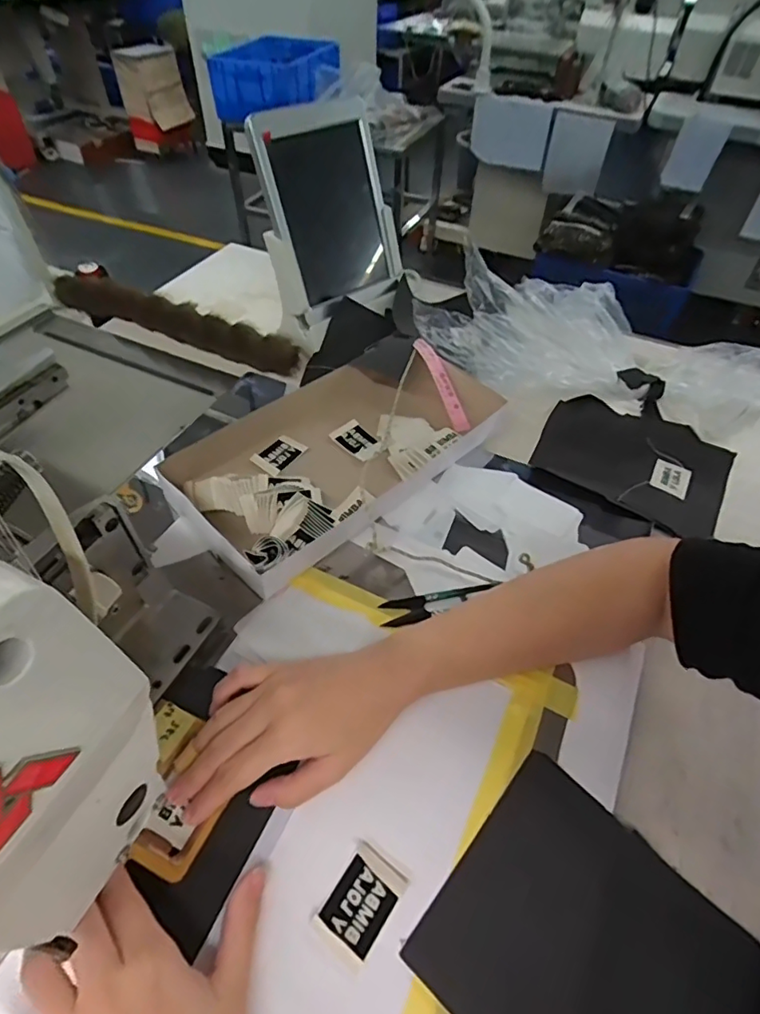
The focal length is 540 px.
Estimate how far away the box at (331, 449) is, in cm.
52.2
